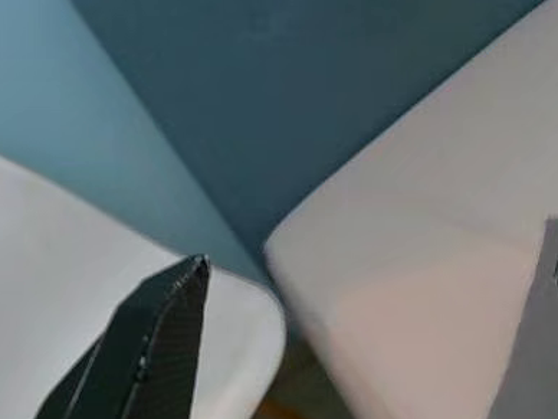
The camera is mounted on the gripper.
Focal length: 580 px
point (118, 334) camera distance (cm) ... 8.4
depth separation point (181, 390) to point (515, 324) (cm) ... 47.8
farther of point (72, 111) and point (338, 314) ... point (72, 111)
